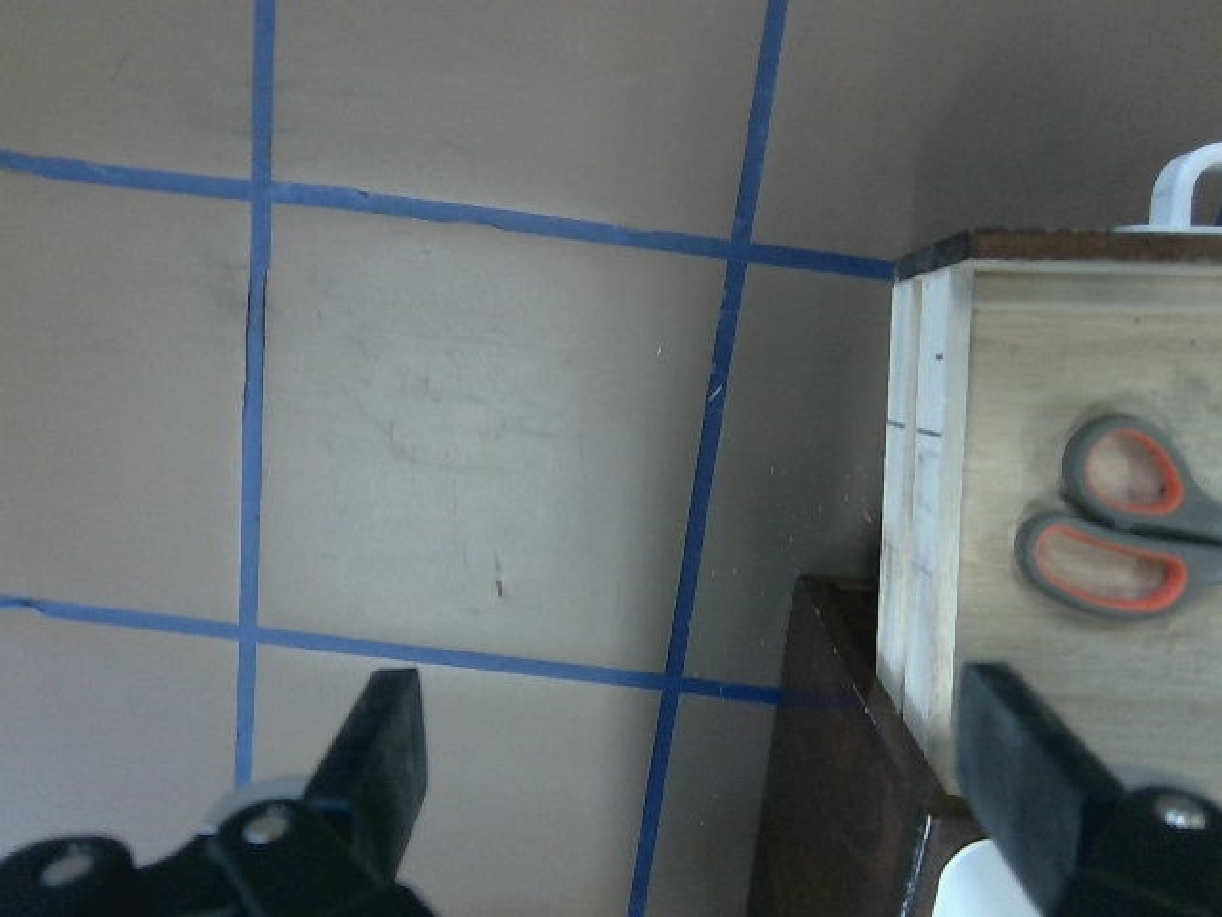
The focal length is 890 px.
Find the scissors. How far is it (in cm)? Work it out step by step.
Pixel: (1142, 553)
Endpoints: (1088, 610), (1179, 451)
Span in the image = sqrt((1179 - 1088)^2 + (610 - 451)^2) = 183 px
Real span: about 7.3 cm
Depth = focal length * real span / span in the image = 890 * 7.3 / 183 = 35.5 cm
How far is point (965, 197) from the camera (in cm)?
44.2
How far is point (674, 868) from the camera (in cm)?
52.7
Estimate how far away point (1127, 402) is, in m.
0.354
